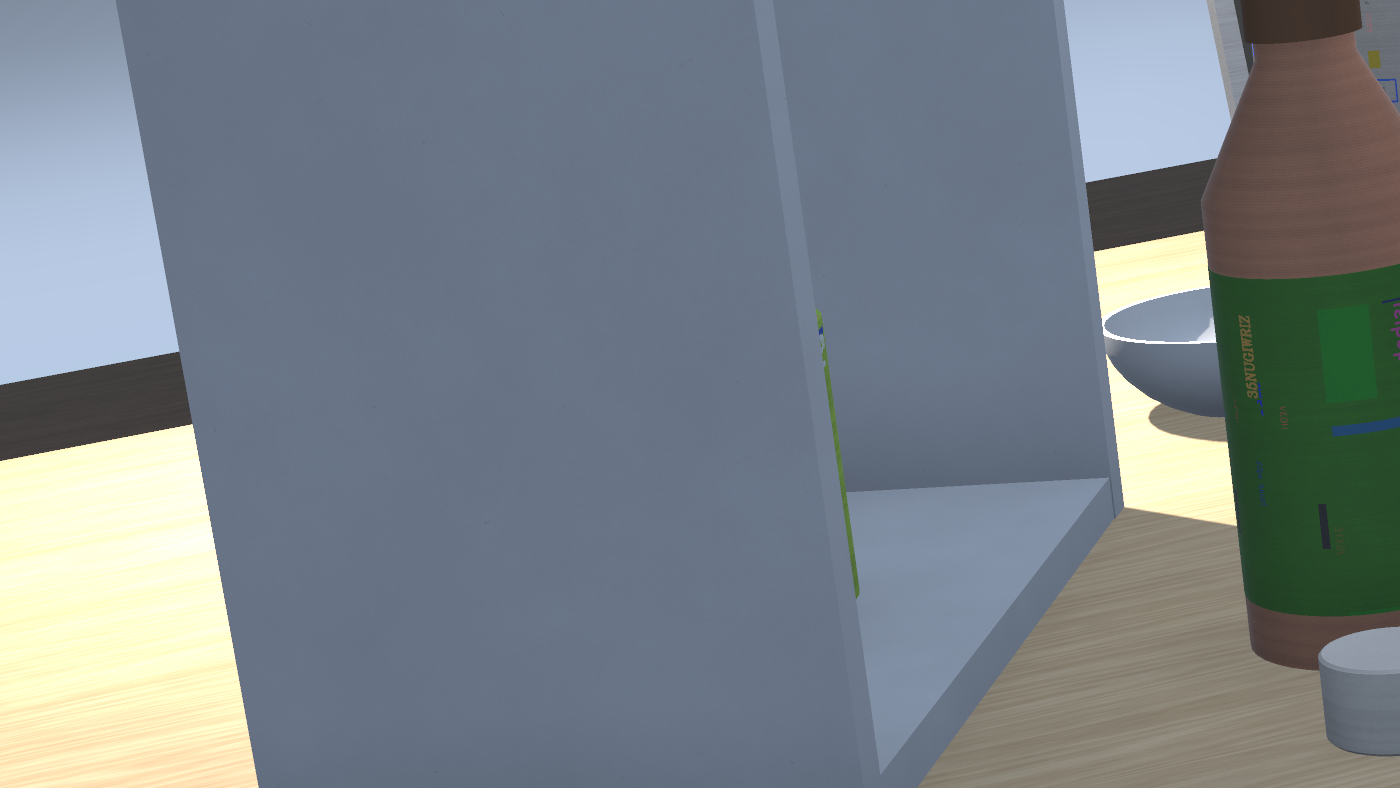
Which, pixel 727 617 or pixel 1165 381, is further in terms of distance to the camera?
pixel 1165 381

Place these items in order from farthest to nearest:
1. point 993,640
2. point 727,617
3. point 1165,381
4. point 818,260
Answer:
point 1165,381 → point 818,260 → point 993,640 → point 727,617

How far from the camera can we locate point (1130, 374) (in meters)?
1.12

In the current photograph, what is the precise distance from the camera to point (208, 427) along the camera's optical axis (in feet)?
2.58

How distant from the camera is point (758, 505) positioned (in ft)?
2.44

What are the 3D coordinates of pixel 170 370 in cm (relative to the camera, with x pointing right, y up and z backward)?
(-84.8, 3.8, -514.9)

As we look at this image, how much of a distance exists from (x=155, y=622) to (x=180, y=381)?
4036 millimetres

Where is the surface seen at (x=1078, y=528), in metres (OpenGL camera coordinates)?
(0.114, -0.041, -0.968)

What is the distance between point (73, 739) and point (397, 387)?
0.755 feet

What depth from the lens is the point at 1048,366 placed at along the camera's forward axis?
3.306ft

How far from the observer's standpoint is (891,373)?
3.364 ft

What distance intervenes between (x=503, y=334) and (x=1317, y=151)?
0.705 ft

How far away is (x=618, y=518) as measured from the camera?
0.76 meters

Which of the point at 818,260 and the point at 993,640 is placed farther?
the point at 818,260

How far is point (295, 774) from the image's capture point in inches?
31.61

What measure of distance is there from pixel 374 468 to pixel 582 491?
0.176 feet

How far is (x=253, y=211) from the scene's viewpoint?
0.77 metres

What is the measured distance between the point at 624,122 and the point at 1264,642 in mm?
242

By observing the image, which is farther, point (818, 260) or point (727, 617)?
point (818, 260)

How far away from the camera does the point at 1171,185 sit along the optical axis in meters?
5.50

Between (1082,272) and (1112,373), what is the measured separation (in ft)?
0.73

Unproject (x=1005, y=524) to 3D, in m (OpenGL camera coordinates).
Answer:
(0.093, -0.040, -0.973)

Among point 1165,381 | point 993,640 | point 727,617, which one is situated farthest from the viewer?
point 1165,381
